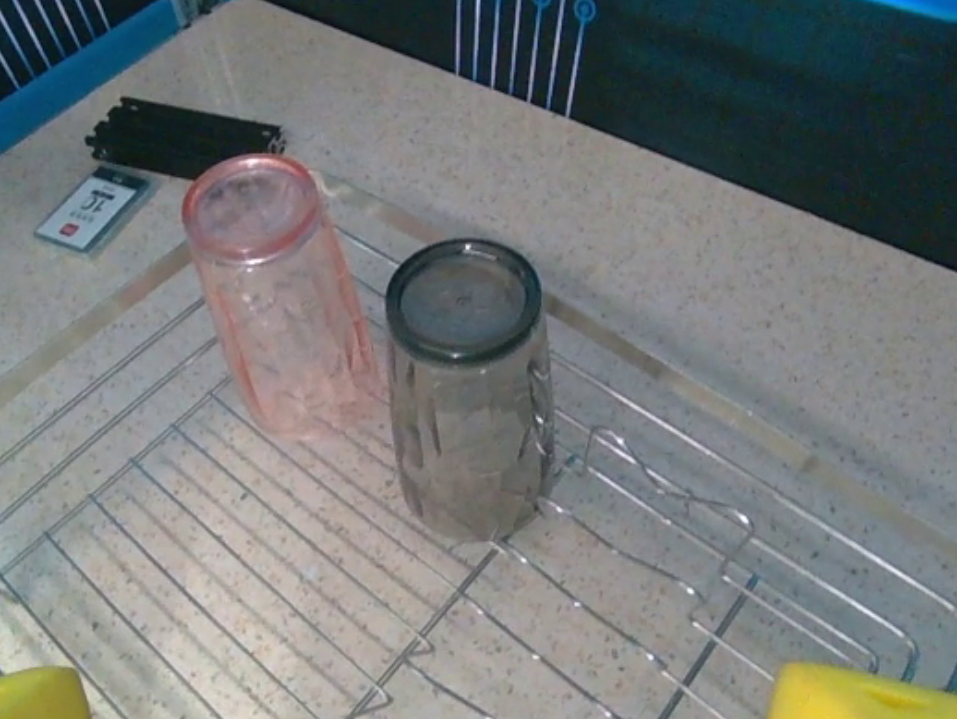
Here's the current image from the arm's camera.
Question: Which way would a fan aimed from the smoky grey cup near 468,390 at the pink cup near 278,296 push the air, right or left as seen by the camera?
Answer: left

Question: If you guide a person sharing the camera's view toward the pink cup near 278,296 by clock directions, with 12 straight ahead, is it closer to 3 o'clock or 9 o'clock?
Answer: 9 o'clock

